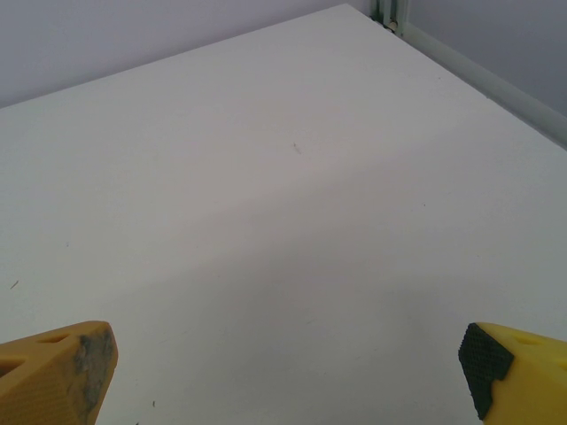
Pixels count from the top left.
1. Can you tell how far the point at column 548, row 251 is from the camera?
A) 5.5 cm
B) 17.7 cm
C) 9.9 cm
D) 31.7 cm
B
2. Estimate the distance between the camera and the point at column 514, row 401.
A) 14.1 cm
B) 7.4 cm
B
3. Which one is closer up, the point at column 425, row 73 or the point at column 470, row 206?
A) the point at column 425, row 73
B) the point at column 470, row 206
B
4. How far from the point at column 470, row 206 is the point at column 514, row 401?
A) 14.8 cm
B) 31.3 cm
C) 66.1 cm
A
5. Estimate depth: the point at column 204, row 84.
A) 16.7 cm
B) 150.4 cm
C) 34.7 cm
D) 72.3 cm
C
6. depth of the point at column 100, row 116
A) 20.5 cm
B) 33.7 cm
B
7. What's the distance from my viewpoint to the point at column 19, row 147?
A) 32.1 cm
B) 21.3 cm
A
